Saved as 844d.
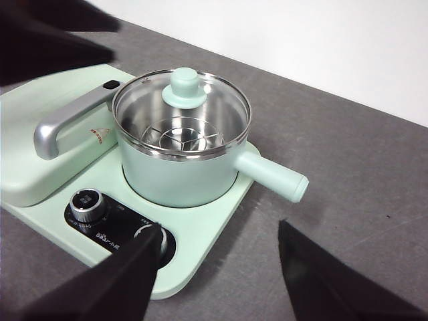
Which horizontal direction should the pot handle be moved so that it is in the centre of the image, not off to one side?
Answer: Left
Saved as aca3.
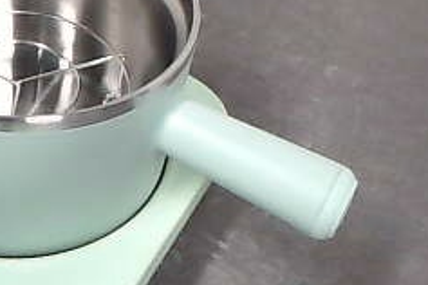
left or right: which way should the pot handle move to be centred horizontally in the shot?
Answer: Left
